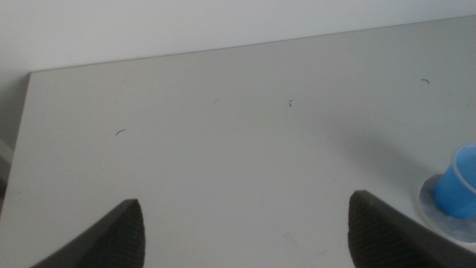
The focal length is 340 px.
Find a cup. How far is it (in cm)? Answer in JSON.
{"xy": [455, 189], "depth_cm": 36.5}
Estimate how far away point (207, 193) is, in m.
0.42
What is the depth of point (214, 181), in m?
0.43
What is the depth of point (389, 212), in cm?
9.8
